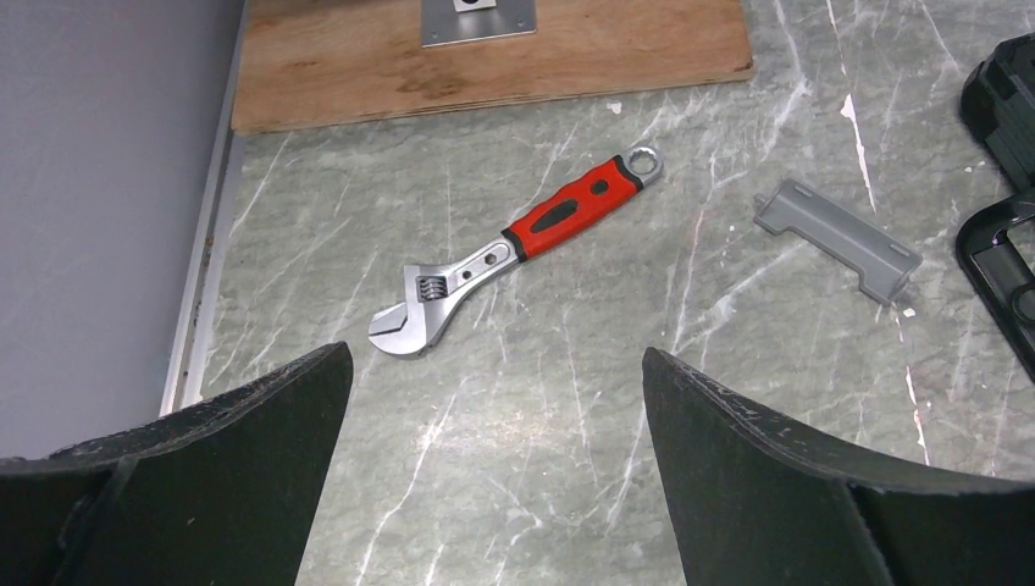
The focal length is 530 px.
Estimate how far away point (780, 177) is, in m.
0.393
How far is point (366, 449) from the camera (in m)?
0.371
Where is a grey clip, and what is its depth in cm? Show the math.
Position in the image: (796, 210)
Opposite edges: (772, 196), (906, 283)
Size in the image = √((906 − 772)² + (283 − 196)²) = 160 px
Physical size ≈ 10.4 cm
Distance from the camera = focal length × physical size / size in the image = 530 × 10.4 / 160 = 34.5 cm
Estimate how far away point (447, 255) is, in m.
0.408
